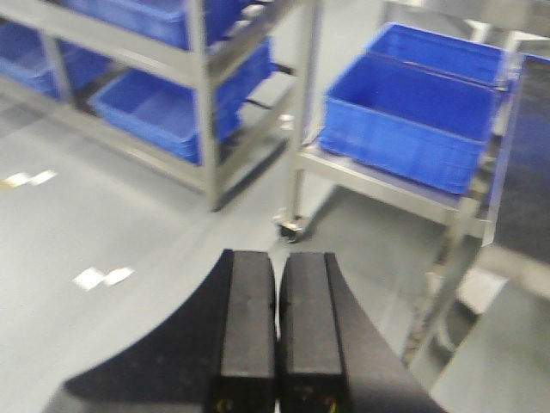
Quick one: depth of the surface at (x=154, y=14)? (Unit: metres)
about 1.094 m
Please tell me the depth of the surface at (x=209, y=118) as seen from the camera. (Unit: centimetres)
about 116.7 cm
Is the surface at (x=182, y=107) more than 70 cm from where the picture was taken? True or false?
true
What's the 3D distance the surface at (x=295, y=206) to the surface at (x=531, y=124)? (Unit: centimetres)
about 69.6 cm
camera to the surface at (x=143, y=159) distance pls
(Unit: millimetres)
about 1480 mm
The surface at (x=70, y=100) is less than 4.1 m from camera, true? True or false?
true
